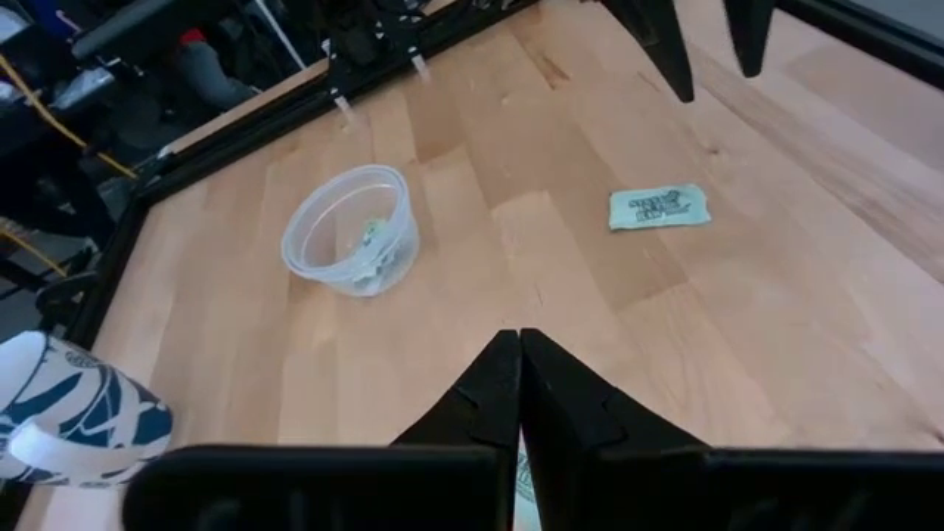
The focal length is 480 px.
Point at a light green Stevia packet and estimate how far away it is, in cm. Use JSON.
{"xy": [670, 205], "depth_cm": 30.8}
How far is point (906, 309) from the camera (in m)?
0.221
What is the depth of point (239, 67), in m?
2.686
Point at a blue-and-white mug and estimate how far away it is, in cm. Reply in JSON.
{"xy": [86, 422], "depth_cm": 30.1}
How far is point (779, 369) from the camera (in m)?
0.227
